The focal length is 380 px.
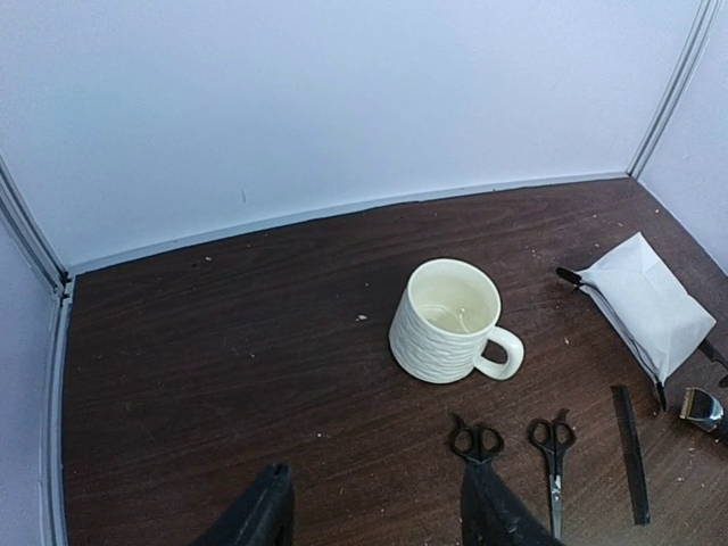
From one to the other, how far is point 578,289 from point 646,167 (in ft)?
1.824

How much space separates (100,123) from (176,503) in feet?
1.330

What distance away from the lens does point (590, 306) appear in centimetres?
46.8

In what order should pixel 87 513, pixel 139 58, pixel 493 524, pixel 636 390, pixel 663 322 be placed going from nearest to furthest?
pixel 493 524, pixel 87 513, pixel 139 58, pixel 663 322, pixel 636 390

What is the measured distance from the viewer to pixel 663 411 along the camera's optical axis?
0.368 m

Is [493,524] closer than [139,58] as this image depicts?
Yes

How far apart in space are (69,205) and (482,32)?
58.6cm

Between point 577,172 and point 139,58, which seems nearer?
point 139,58

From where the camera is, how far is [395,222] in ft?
1.756

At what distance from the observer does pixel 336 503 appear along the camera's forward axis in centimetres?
29.6

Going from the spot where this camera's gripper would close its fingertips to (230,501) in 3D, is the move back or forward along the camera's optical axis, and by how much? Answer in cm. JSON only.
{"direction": "forward", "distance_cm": 19.2}

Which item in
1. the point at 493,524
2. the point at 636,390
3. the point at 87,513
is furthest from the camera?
the point at 636,390

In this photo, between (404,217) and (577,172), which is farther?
(577,172)

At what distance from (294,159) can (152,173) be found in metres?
0.184

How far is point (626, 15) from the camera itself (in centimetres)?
44.5

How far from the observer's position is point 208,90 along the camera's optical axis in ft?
1.196

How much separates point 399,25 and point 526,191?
1.205ft

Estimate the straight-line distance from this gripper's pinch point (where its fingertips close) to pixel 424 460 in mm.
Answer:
263

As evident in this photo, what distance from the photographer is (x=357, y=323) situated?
1.382 feet

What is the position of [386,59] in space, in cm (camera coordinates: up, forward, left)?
(27.6, 41.5, -1.5)

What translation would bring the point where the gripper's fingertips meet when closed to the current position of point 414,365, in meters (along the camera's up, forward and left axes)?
(-0.026, 0.275, -0.038)

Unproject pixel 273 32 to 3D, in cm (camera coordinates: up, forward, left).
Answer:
(27.4, 34.5, 10.9)

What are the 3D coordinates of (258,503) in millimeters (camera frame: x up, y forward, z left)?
(-47, 71, 25)

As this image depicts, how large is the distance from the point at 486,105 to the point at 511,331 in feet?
1.096

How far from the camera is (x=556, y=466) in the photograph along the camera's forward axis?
12.74 inches

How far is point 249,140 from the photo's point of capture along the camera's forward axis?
431 mm

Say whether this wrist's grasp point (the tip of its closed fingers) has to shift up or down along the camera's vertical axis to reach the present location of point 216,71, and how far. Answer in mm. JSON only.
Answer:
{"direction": "up", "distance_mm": 288}
